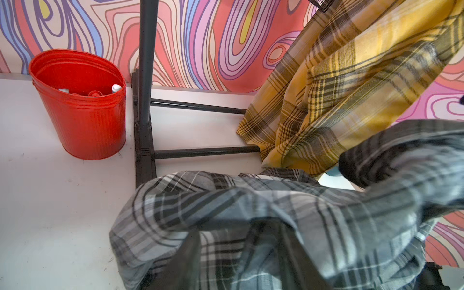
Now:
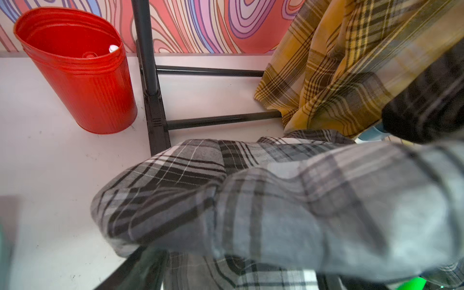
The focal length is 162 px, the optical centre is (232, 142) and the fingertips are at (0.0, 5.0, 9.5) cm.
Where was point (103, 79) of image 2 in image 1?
[102, 113]
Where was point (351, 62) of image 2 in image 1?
[313, 119]
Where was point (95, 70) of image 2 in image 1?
[97, 106]
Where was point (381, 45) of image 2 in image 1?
[332, 111]
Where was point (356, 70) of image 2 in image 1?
[316, 125]
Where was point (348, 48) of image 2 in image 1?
[310, 109]
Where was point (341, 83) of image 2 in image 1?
[306, 133]
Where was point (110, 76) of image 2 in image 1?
[110, 111]
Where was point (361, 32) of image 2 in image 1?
[318, 100]
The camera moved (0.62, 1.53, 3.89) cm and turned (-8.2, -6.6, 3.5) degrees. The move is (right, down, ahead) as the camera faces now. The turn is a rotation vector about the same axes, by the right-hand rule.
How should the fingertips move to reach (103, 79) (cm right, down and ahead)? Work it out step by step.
In image 1: (102, 113)
Lens distortion: small
With the camera's turn undone = (102, 113) rotated by (8.2, 6.6, -3.5) degrees = (125, 99)
Parallax in x = 125 - 103 = 22 px
Pixels from centre = 125 - 232 = -107 px
Depth = (focal length * move right - pixels from centre * move ahead) / parallax = (162 * 0.62 - (-107) * 3.89) / 22 = (100.44 - (-416.23)) / 22 = 516.67 / 22 = 23.5 cm
Right of the camera ≈ -18.8 cm
Down from the camera ≈ -8.7 cm
From the fingertips = (right, down, depth) - fingertips = (-18.8, -8.7, 23.5) - (0.0, 5.0, 9.5) = (-18.8, -13.7, 14.0) cm
Between the fingers? no
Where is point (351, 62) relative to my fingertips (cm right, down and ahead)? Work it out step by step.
In image 1: (313, 119)
Lens distortion: small, but non-square pixels can throw off triangulation
Depth by eye ≈ 23.0 cm
Right of the camera ≈ 16.9 cm
Down from the camera ≈ -10.6 cm
From the fingertips = (right, down, depth) - fingertips = (16.9, -10.6, 23.0) - (0.0, 5.0, 9.5) = (16.9, -15.6, 13.5) cm
Between the fingers? no
